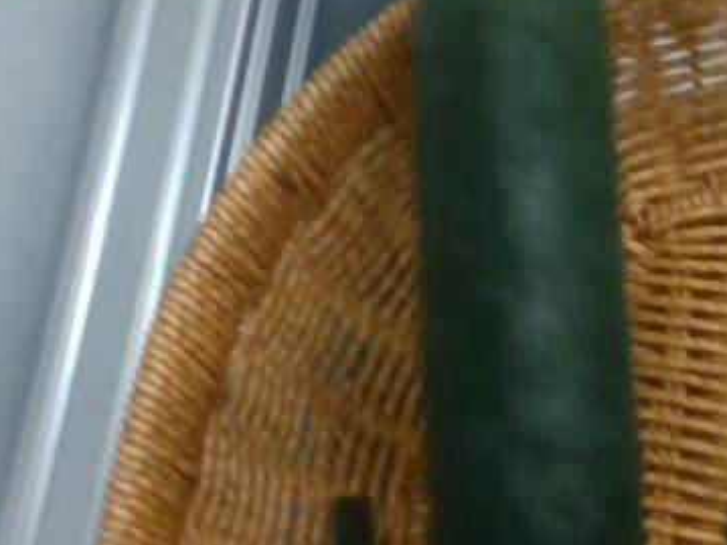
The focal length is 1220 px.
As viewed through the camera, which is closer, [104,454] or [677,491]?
[677,491]

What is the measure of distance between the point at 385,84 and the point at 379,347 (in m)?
0.063

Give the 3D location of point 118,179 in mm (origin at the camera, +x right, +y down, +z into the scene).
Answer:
(-94, -36, 471)

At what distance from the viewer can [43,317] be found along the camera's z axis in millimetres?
459

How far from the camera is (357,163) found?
0.292 meters

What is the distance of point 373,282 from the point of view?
0.976 ft

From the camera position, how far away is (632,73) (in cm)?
29.8

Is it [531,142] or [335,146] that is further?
[335,146]

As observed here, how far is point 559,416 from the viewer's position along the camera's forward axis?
200 millimetres

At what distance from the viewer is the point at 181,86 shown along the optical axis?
47.7cm

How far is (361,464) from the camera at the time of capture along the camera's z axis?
0.970ft

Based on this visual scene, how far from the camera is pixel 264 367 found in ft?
0.948

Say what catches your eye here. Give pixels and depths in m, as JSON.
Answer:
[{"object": "cucumber", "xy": [529, 355], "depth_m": 0.203}]

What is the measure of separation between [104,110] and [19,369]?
10.8 cm

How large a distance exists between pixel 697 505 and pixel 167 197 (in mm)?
247

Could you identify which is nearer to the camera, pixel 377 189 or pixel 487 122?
pixel 487 122

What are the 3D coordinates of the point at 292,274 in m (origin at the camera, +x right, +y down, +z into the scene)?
(-0.017, 0.000, 0.291)
